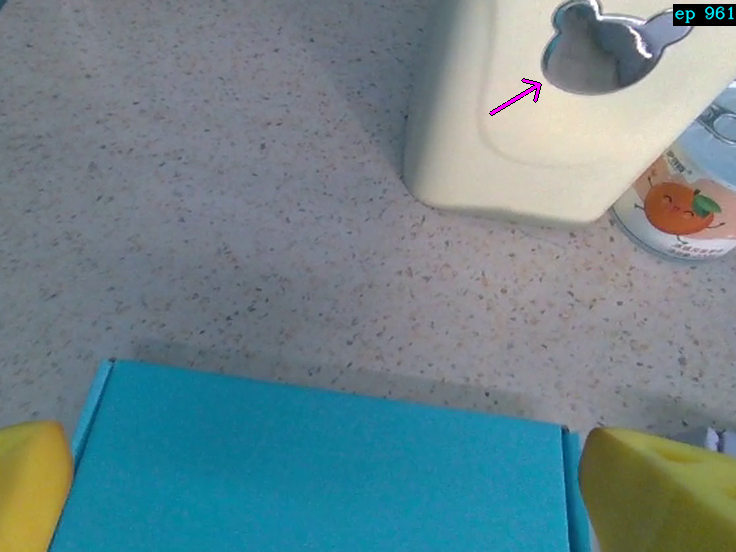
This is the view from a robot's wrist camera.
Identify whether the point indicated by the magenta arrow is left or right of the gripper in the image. Right
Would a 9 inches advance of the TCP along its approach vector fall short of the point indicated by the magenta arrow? No
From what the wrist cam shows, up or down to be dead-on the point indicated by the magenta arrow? Up
